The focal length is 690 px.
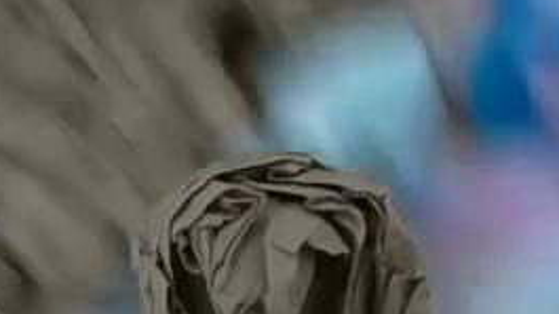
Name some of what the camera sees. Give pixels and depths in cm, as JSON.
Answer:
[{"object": "brown paper wad", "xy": [277, 260], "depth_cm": 10.7}]

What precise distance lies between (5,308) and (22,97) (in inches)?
2.20

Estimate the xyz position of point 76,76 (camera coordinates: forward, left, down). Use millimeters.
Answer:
(173, 52, -21)

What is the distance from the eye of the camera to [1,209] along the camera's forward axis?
17.2 centimetres

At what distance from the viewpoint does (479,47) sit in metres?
0.16

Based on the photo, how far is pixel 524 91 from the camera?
0.15m

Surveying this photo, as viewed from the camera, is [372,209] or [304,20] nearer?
[372,209]

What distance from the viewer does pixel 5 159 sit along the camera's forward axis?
173mm

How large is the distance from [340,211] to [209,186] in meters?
0.02

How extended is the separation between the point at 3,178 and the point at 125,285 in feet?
0.14

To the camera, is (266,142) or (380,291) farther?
(266,142)

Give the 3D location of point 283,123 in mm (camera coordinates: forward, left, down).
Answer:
(160, 0, -7)

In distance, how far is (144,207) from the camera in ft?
0.54

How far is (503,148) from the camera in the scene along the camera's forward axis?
0.506 feet

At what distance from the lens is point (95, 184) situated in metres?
0.17

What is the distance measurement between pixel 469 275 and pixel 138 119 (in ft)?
0.29

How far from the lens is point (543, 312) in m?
0.17
